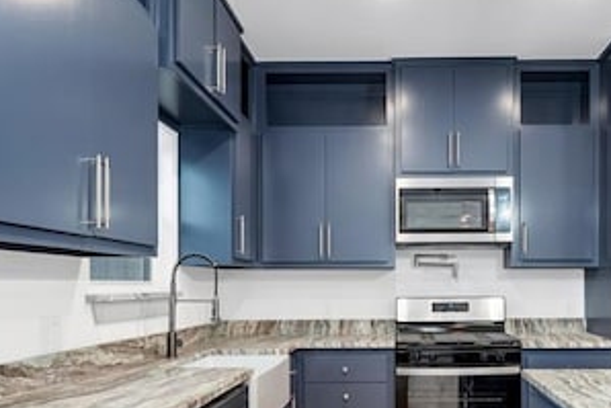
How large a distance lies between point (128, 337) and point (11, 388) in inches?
33.3

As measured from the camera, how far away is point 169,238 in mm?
3238

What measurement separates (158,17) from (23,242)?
1123mm

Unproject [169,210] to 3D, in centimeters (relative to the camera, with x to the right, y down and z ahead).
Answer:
(-72, 6, 326)

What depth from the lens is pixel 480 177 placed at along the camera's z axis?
3440 millimetres

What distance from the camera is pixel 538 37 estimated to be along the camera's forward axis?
3.24 m

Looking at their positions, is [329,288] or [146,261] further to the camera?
[329,288]

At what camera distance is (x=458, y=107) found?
11.6 feet

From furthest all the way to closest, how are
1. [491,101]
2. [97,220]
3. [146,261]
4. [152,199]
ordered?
[491,101], [146,261], [152,199], [97,220]

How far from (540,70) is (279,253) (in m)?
2.01

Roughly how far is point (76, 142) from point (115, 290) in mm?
1089

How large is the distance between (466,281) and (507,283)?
0.28m

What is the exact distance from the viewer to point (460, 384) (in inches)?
119

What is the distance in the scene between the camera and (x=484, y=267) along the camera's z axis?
367 centimetres

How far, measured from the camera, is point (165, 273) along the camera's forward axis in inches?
125

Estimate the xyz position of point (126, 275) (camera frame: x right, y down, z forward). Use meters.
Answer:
(-0.80, 0.35, 2.72)

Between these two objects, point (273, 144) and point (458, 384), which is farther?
point (273, 144)

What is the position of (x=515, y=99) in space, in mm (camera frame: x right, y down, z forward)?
(1314, -639, 3492)

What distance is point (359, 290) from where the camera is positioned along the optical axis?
12.5 feet

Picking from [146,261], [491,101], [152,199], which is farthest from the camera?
[491,101]

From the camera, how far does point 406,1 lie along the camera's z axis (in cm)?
292

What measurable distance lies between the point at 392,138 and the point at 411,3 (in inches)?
34.5

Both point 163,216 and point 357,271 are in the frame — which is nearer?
point 163,216
